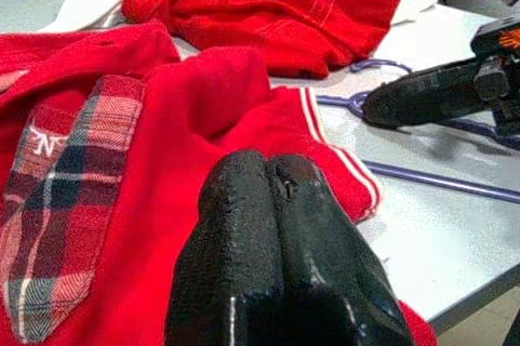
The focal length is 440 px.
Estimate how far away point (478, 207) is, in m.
0.23
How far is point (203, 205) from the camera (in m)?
0.08
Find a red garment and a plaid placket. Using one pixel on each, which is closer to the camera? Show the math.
Red garment: at (315, 9), depth ≈ 40.4 cm
Plaid placket: at (60, 197), depth ≈ 15.4 cm
Depths: 15.4 < 40.4
Answer: plaid placket
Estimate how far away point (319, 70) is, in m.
0.36
